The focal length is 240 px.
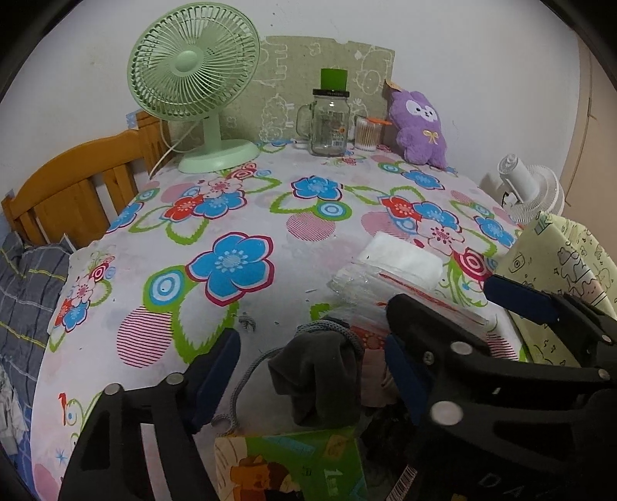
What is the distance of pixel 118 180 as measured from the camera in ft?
1.50

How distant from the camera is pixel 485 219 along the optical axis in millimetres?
307

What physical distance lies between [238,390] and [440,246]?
0.811 feet

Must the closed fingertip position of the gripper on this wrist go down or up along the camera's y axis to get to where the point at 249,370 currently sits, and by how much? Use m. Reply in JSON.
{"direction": "down", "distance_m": 0.031}

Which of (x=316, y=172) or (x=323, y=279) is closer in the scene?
(x=323, y=279)

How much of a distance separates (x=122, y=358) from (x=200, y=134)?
1.768 ft

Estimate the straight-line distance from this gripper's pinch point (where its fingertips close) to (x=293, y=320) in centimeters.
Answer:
4.2

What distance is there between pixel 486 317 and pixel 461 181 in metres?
0.38

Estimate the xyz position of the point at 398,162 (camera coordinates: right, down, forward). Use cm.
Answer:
(18.7, -22.8, 44.7)

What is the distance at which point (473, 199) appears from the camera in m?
0.36

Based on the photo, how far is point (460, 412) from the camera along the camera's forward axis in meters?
0.04

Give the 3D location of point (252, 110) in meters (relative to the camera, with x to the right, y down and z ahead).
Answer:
(-0.140, -0.376, 0.459)

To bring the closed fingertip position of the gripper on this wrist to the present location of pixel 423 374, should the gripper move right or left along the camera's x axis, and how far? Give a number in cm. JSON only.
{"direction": "right", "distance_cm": 3.8}

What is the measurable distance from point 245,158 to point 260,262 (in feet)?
0.95

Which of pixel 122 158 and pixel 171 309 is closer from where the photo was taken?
pixel 171 309

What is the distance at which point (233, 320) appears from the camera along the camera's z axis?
0.551ft

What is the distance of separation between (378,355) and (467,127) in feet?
2.53

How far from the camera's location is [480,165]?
620mm

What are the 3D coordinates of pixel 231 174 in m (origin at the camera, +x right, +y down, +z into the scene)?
(-0.136, -0.163, 0.367)

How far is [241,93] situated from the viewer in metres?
0.42

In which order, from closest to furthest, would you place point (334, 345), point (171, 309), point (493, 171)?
1. point (334, 345)
2. point (171, 309)
3. point (493, 171)

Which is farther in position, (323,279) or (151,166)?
(151,166)

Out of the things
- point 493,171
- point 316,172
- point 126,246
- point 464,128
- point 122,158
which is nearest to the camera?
point 126,246

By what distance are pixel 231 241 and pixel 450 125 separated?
703 mm

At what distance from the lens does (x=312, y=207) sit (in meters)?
0.28

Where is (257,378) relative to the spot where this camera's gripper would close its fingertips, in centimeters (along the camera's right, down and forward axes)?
(-3.4, 3.5, 0.7)

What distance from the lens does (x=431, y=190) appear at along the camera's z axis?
35.5 centimetres
